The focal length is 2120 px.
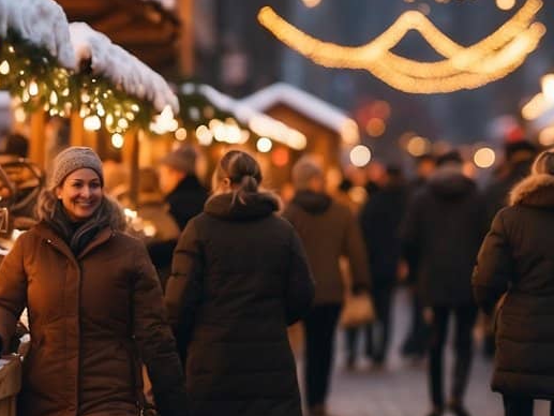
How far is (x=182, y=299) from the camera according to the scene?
9838 mm

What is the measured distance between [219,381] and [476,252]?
8.51m

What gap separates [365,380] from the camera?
2178cm

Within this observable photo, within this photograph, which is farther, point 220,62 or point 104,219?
point 220,62

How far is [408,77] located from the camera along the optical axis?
3915 centimetres

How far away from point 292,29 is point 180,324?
19.8 metres

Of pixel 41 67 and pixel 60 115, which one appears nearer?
pixel 41 67

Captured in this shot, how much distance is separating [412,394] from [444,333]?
9.31 ft

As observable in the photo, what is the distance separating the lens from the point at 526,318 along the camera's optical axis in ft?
35.2

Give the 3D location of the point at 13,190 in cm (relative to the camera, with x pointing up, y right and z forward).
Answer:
(10, -153, 1240)

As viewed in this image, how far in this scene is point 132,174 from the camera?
610 inches

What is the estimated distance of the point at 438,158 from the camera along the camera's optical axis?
773 inches

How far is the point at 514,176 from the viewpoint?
18225 mm

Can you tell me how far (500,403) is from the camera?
18870 millimetres

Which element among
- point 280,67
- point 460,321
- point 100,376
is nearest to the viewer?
point 100,376

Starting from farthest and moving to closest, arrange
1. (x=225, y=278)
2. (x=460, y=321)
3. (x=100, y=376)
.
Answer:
(x=460, y=321), (x=225, y=278), (x=100, y=376)

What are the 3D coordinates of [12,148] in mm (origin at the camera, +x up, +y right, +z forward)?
(446, -1988, 16058)

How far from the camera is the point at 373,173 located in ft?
129

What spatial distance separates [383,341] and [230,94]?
110 ft

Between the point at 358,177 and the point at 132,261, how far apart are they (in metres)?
31.9

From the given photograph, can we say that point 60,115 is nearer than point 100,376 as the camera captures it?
No

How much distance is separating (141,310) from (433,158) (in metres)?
17.1

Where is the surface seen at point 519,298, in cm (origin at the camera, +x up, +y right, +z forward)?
(-46, 124, 1083)
